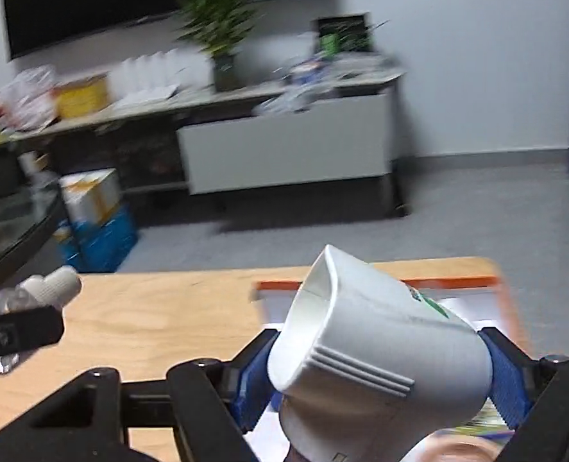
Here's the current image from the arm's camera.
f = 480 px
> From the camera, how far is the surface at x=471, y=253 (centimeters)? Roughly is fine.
126 centimeters
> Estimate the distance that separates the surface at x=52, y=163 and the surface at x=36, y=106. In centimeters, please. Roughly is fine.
22 centimeters
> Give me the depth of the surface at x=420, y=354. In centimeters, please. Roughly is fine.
10 centimeters
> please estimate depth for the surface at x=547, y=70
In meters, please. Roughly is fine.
1.53 meters
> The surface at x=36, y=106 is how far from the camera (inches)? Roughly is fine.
62 inches
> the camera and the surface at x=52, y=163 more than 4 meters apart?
no
